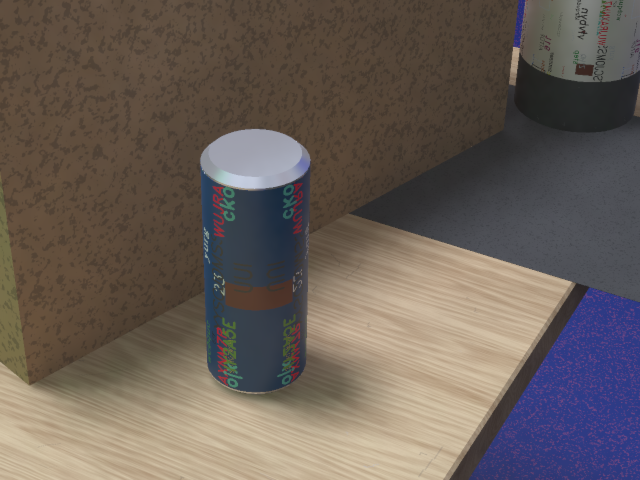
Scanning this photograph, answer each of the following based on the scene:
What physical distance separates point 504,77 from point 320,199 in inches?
7.06

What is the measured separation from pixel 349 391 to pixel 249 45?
19.2 cm

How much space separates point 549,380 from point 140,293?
101.2cm

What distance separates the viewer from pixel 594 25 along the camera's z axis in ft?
2.86

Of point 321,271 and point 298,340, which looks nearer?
point 298,340

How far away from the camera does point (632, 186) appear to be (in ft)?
2.82

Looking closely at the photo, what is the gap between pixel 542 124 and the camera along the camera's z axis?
926 millimetres

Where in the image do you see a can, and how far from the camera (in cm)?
(255, 259), 62.7 cm

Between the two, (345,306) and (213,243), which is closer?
(213,243)

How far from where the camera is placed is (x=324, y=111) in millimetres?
764

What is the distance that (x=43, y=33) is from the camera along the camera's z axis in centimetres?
59.2

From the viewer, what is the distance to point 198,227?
28.61 inches

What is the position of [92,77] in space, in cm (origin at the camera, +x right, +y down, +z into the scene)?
(-10.9, -7.8, 62.5)

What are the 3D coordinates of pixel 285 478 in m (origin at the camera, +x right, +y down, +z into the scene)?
(-0.017, 0.116, 0.631)

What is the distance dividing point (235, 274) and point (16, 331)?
12.3cm

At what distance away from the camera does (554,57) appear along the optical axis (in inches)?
35.23

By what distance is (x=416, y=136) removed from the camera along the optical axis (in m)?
0.84

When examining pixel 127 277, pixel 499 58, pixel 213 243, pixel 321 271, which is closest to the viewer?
pixel 213 243
